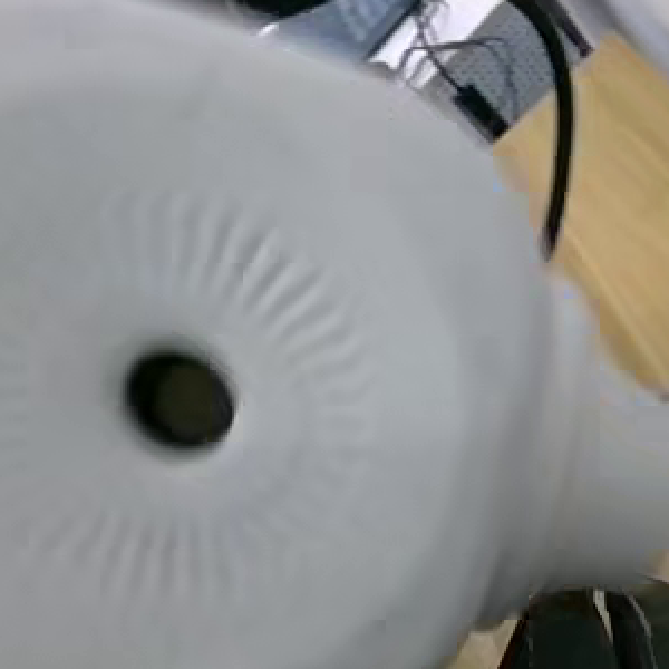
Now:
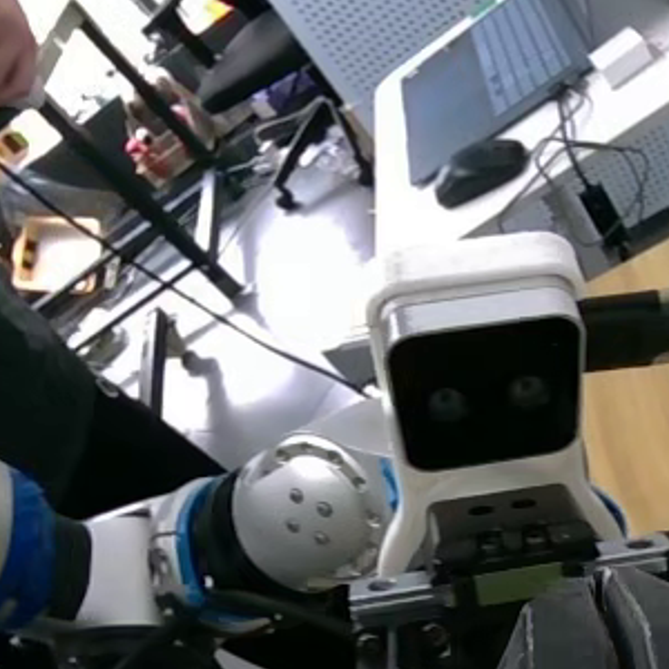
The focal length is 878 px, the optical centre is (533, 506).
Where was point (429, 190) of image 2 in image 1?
hidden
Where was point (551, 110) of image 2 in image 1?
[409, 23]
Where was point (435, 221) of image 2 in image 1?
hidden
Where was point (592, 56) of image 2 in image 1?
out of view
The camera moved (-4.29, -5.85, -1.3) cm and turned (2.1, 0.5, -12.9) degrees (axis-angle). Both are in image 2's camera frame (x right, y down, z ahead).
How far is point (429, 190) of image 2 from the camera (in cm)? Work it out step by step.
Same point in image 1: hidden, so can't triangulate
Estimated depth ~ 93.8 cm
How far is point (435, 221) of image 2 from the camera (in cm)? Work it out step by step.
Same point in image 1: hidden, so can't triangulate
Estimated depth ~ 89.6 cm
